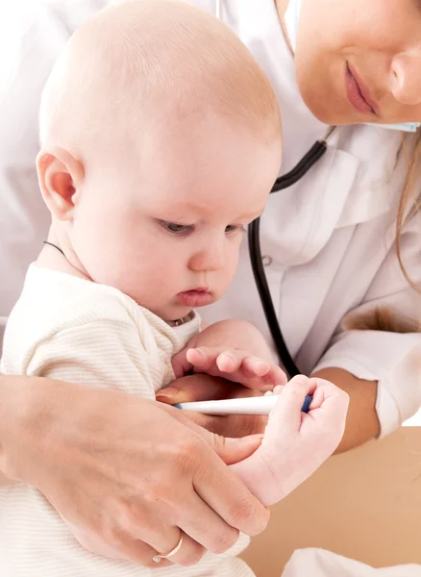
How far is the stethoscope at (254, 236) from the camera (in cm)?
91.8
